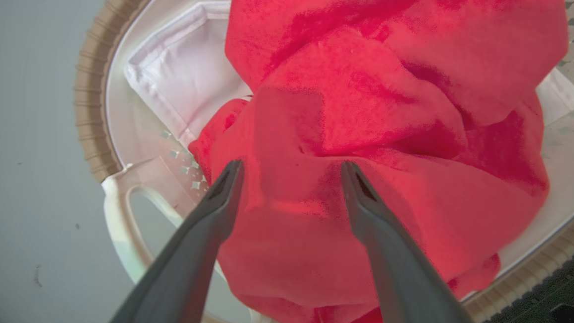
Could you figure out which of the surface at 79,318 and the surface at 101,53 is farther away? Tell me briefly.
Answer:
The surface at 79,318, I'd say.
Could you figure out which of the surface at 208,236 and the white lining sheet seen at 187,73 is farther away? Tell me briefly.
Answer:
The white lining sheet seen at 187,73, I'd say.
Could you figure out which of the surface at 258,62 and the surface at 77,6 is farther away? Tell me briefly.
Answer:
The surface at 77,6, I'd say.
